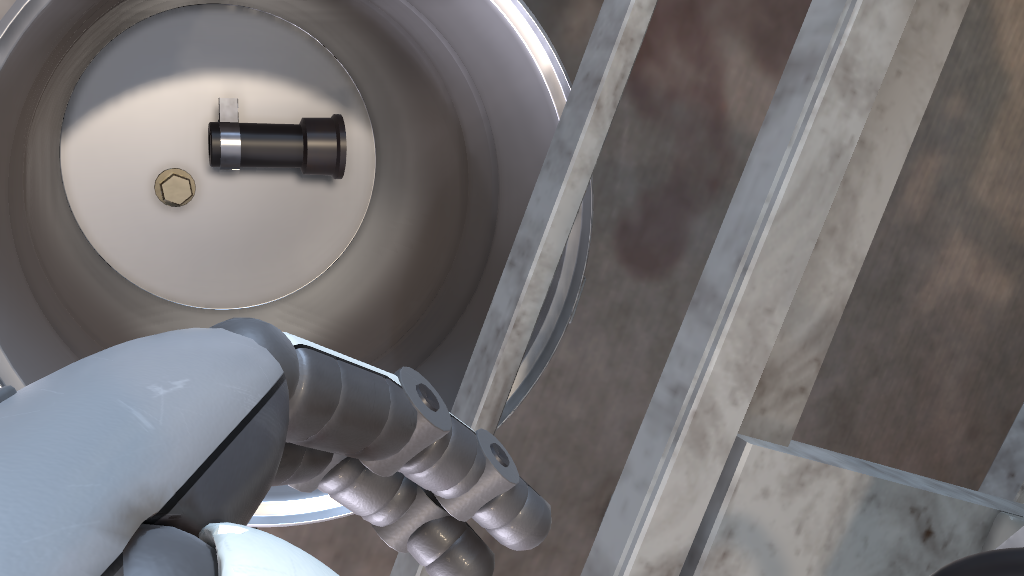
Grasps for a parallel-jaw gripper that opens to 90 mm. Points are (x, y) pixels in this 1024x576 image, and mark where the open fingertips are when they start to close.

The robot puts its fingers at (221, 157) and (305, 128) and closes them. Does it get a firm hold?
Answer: No

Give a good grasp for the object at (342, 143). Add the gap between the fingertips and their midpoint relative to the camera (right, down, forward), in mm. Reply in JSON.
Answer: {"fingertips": [[270, 181], [274, 105]], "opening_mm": 51, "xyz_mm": [-162, -97, 623]}

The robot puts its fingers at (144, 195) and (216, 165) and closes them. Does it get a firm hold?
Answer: No

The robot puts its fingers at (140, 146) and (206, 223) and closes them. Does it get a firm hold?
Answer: Yes

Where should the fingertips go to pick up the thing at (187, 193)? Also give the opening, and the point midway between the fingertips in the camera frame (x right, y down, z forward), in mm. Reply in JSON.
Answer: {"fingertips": [[154, 145], [193, 226]], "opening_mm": 58, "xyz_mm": [-222, -67, 609]}

